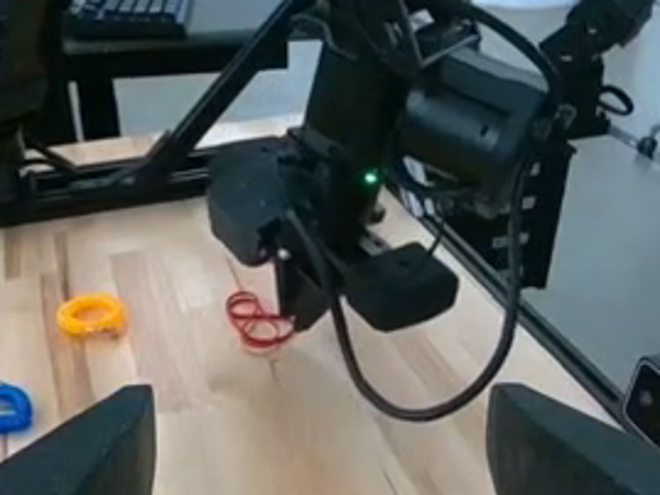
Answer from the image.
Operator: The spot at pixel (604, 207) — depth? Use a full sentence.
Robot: Looking through the camera, the spot at pixel (604, 207) is about 260.4 cm away.
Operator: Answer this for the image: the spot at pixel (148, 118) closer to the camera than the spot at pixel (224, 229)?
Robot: no
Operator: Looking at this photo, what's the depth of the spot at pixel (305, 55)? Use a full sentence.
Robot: In camera coordinates, the spot at pixel (305, 55) has a depth of 110.5 cm.
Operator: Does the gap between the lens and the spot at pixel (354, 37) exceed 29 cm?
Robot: yes
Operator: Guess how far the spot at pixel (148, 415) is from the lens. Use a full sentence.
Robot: From the look of it, the spot at pixel (148, 415) is 9.7 cm from the camera.
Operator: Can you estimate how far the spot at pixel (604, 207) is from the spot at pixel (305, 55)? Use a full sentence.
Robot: Taking depth into account, the spot at pixel (305, 55) and the spot at pixel (604, 207) are 175.1 cm apart.
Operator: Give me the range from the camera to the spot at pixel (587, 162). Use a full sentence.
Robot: Measured from the camera, the spot at pixel (587, 162) is 291.5 cm away.
